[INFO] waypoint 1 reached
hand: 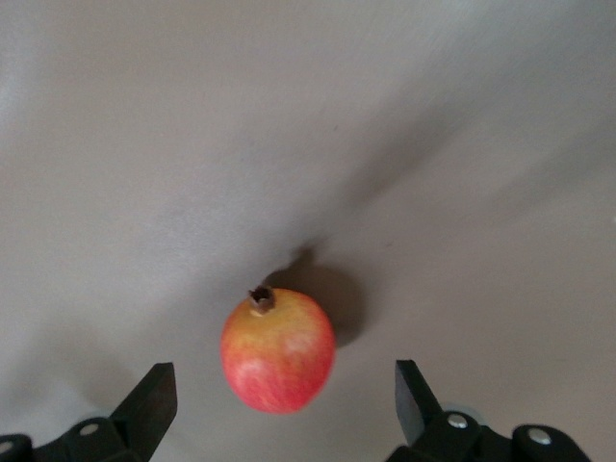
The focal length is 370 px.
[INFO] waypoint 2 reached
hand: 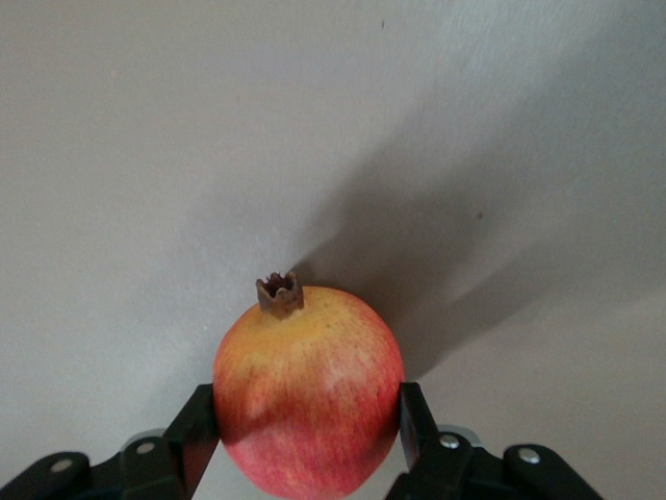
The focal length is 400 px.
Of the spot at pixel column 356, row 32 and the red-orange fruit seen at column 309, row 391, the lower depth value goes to the red-orange fruit seen at column 309, row 391.
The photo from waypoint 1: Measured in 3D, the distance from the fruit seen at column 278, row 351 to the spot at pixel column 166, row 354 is 15.5 cm.
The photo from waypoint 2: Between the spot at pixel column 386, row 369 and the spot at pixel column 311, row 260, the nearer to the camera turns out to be the spot at pixel column 386, row 369.
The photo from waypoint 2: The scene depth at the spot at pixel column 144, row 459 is 10.5 cm.
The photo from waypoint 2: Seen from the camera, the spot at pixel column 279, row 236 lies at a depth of 18.0 cm.
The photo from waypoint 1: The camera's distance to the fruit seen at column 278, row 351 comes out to 21.6 cm.
